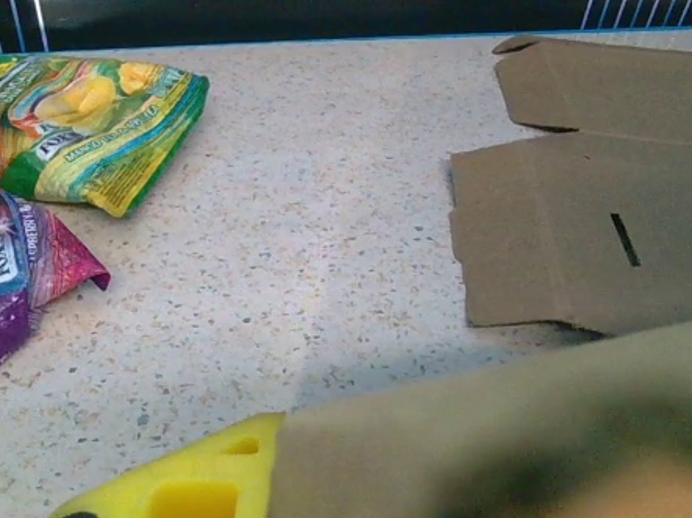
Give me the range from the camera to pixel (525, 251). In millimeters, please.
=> 298
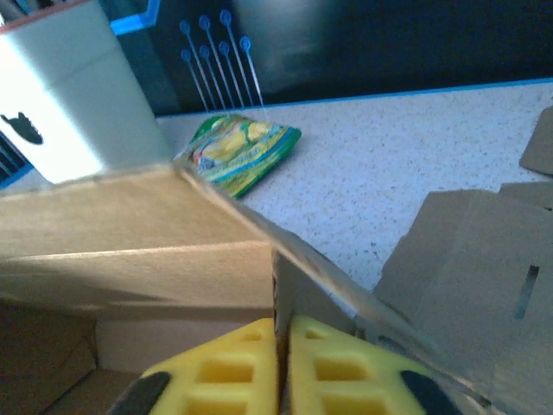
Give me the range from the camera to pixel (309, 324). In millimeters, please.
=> 85
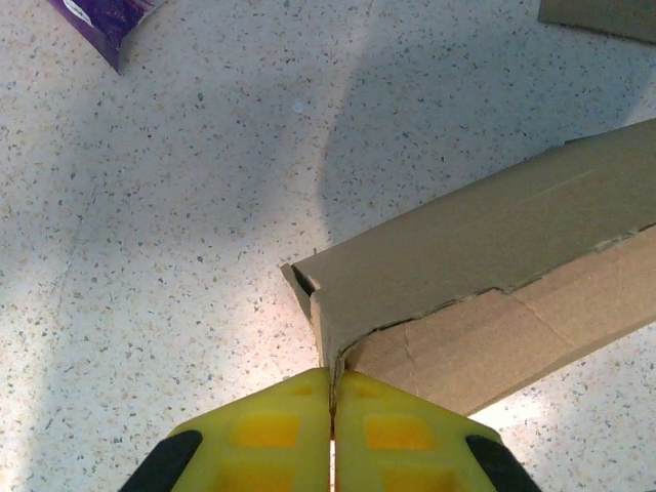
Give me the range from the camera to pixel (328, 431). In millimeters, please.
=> 66
